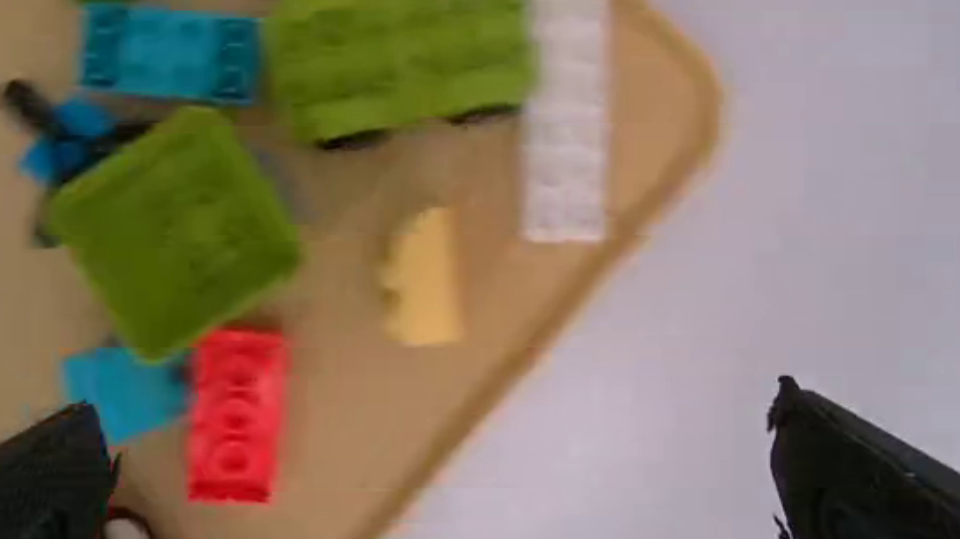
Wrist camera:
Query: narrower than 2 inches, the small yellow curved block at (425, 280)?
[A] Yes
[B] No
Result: A
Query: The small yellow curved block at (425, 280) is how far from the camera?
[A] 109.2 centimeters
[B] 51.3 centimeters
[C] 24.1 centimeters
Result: C
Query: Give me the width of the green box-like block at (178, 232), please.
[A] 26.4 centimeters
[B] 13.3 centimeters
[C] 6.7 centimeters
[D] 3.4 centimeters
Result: C
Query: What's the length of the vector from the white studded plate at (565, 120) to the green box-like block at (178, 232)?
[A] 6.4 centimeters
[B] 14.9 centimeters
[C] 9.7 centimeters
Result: B
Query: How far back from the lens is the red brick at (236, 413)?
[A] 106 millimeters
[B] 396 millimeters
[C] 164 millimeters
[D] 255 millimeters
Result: D
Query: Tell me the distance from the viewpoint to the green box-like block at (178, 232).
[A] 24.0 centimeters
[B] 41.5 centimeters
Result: A
